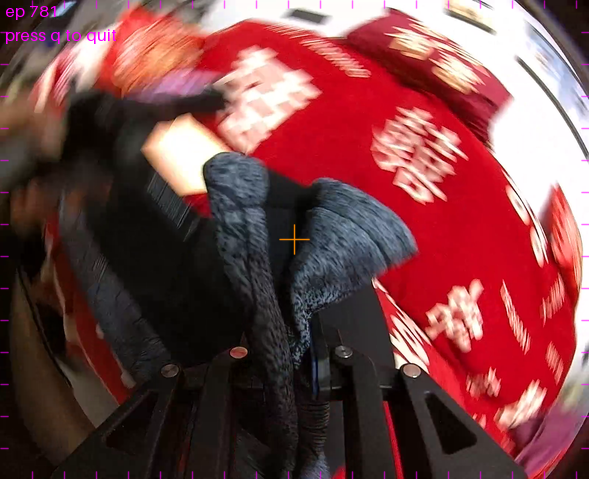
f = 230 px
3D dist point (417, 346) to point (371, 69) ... 0.749 metres
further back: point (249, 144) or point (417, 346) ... Point (249, 144)
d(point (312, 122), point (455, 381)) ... 0.803 metres
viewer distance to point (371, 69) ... 0.476 metres
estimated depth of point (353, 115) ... 0.499 metres
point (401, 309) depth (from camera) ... 0.529 metres
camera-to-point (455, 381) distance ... 0.420 metres
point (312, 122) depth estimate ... 0.527 metres
